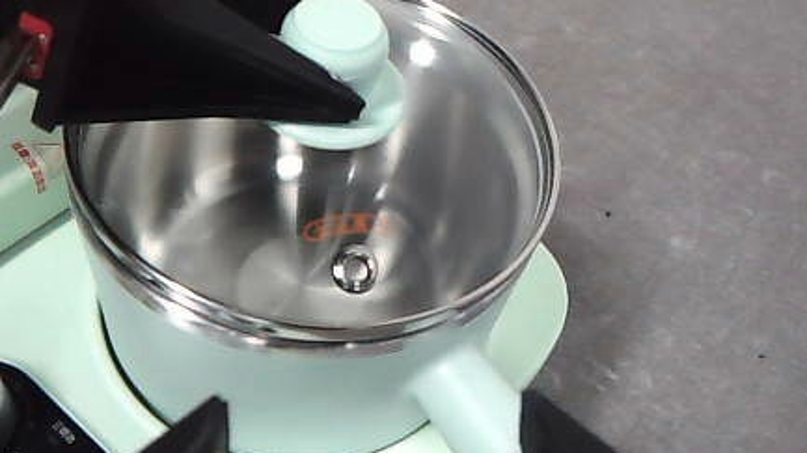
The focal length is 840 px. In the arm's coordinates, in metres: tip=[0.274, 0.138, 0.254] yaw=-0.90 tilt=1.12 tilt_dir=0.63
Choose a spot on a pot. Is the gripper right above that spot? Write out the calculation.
Pot: pixel (302, 274)
Where the gripper would land: below the picture
Offset right in the picture ≈ -0.014 m
Offset up in the picture ≈ 0.154 m
Picture right, in the arm's axes = (cos(yaw), sin(yaw)) = (cos(-0.90), sin(-0.90)) = (0.622, -0.783)
Picture up, in the arm's axes = (-sin(yaw), cos(yaw)) = (0.783, 0.622)
Move = offset right * picture right + offset up * picture up = -0.014 * (0.622, -0.783) + 0.154 * (0.783, 0.622) = (0.112, 0.107) m
New position = tip + move = (0.274, 0.138) + (0.112, 0.107) = (0.386, 0.245) m
Length of the move = sqrt(0.112^2 + 0.107^2) = 0.155 m
Lined up (within 0.02 m)? 0.155 >= 0.02, so no
